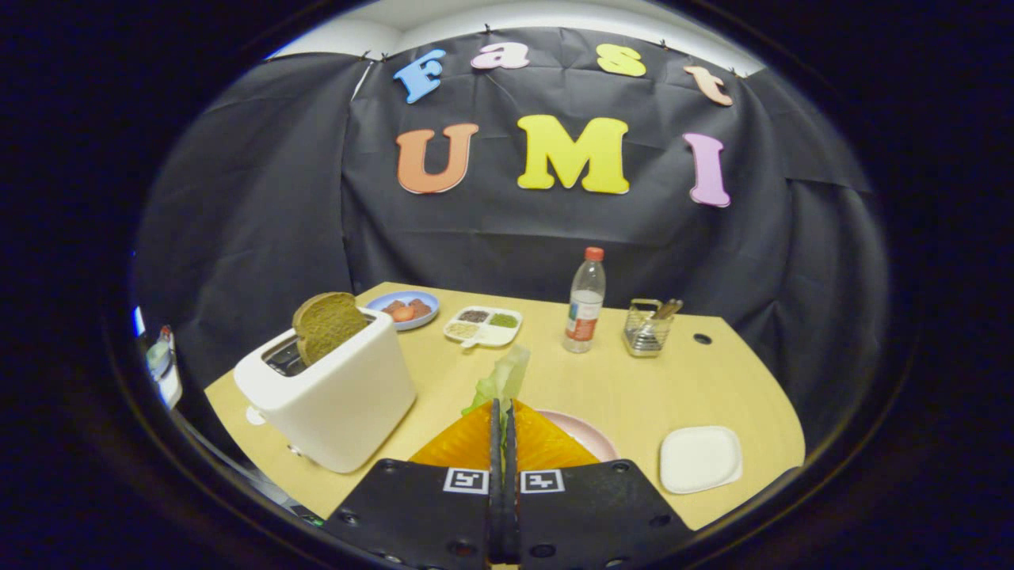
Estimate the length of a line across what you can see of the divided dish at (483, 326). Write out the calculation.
True size: about 17.3 cm
Edge pixels: (444, 326), (520, 326)
Size in pixels = 520 - 444 = 76 px
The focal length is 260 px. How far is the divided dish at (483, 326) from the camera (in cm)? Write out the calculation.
Distance = focal length * true size / size in pixels = 260 * 17.3 / 76 = 59.2 cm
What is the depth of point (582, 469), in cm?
6.3
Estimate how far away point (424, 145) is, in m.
0.743
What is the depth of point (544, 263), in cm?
82.6
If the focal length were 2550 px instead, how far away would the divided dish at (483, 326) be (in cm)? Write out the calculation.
Distance = focal length * true size / size in pixels = 2550 * 17.3 / 76 = 580.5 cm
